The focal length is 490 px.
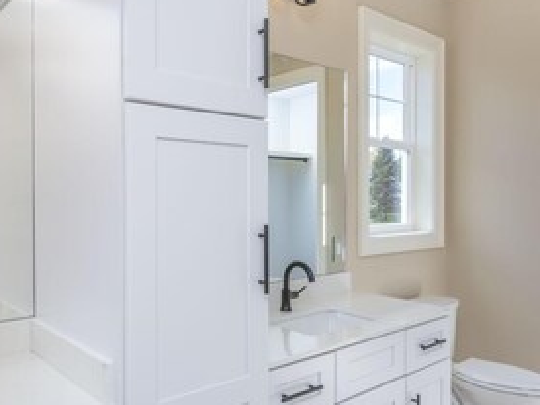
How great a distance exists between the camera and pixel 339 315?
7.55 feet

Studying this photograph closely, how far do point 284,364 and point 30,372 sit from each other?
771 millimetres

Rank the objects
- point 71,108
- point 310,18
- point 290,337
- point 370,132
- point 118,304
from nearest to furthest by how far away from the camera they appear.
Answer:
point 118,304 < point 71,108 < point 290,337 < point 310,18 < point 370,132

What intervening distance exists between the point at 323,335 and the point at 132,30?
1.33 metres

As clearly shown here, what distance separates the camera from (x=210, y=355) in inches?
50.1

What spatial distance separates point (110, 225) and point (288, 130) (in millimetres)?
1408

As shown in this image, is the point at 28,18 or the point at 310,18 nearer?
the point at 28,18

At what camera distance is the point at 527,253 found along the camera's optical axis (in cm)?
316

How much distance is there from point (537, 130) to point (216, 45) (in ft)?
8.15

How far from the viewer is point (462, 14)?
341 cm

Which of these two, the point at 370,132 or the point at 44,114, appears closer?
the point at 44,114

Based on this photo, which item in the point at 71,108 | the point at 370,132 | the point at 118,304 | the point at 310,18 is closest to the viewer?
the point at 118,304

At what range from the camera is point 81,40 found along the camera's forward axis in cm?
126

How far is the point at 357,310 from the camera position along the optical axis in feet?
7.57

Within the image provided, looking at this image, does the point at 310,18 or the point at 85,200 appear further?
the point at 310,18

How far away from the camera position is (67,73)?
133cm

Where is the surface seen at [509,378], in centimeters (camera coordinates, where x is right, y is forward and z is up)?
(114, 260, -87)

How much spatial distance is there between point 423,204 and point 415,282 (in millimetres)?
525

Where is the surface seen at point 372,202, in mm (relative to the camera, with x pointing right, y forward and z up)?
(571, 2990, 1)

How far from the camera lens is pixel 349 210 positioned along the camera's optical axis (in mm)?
2692

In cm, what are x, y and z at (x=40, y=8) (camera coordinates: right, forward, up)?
(-75, 147, 63)

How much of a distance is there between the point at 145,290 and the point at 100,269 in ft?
0.47

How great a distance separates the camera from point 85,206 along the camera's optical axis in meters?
1.23
